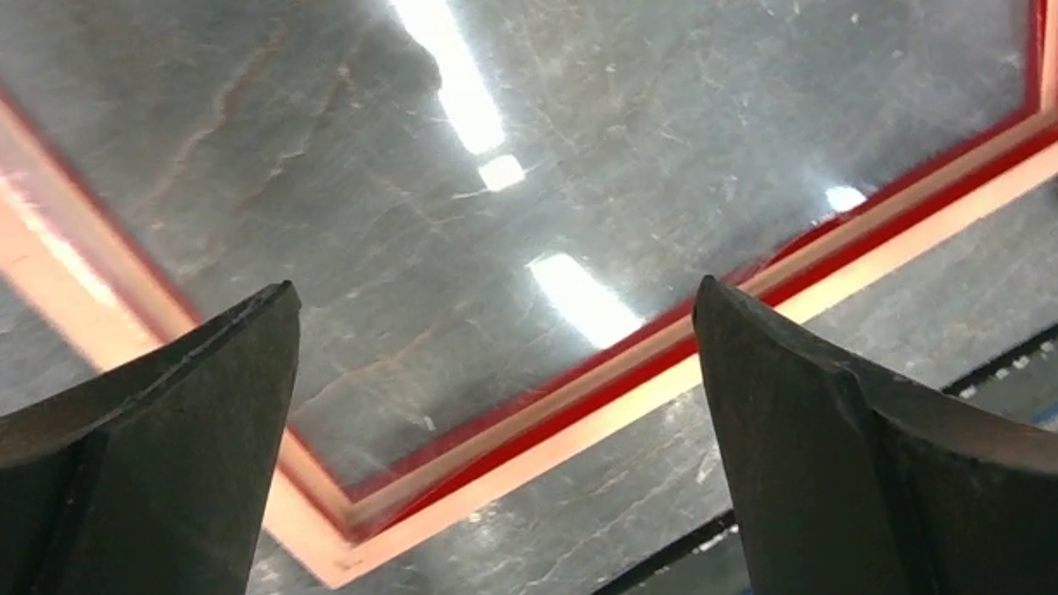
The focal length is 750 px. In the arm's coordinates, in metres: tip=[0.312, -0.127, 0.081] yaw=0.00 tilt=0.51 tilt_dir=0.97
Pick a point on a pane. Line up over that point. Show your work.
Pane: at (488, 111)
Where the gripper would land: (420, 158)
Offset right in the picture ≈ 0.020 m
Offset up in the picture ≈ 0.012 m
Picture right, in the arm's axes = (cos(yaw), sin(yaw)) = (cos(0.00), sin(0.00)) = (1.000, 0.000)
Picture up, in the arm's axes = (-sin(yaw), cos(yaw)) = (0.000, 1.000)
Move = offset right × picture right + offset up × picture up = 0.020 × (1.000, 0.000) + 0.012 × (0.000, 1.000) = (0.020, 0.012) m
Target = tip + move = (0.312, -0.127) + (0.020, 0.012) = (0.332, -0.115) m
Distance to move = √(0.020² + 0.012²) = 0.023 m
Lined up already (within 0.02 m)? 0.023 ≥ 0.02, so no
